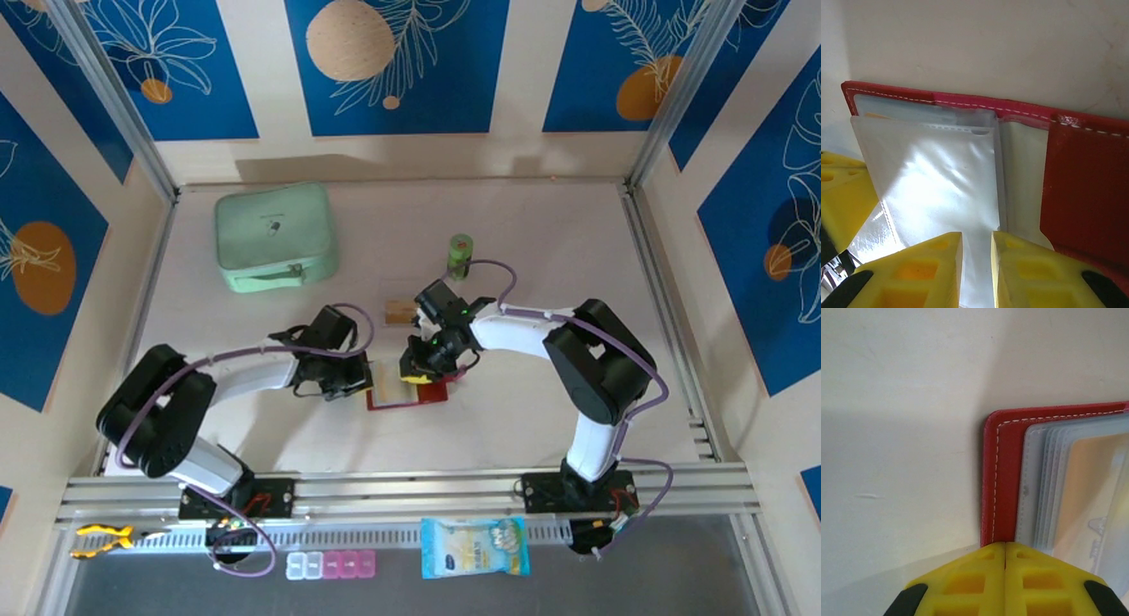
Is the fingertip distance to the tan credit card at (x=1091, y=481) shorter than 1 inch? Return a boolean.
False
